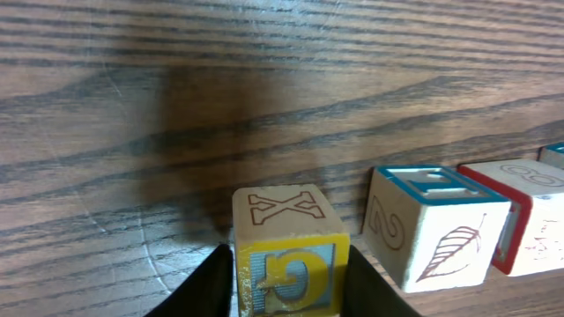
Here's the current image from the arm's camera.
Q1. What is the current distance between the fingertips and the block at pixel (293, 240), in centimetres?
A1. About 2.5 centimetres

